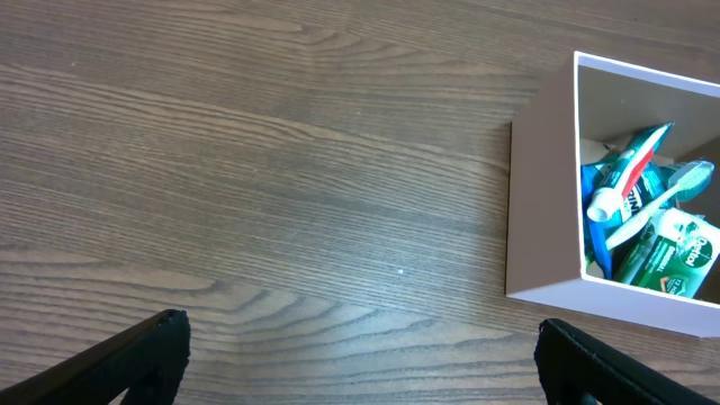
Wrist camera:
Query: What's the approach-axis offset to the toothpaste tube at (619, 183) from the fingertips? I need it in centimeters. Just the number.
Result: 19.6
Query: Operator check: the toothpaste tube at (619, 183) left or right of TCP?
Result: right
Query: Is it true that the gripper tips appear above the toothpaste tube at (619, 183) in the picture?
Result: no
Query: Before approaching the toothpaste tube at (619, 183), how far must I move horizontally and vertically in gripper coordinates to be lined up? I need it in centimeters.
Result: 20.7 right / 4.1 down
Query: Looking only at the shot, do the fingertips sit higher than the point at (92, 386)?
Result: yes
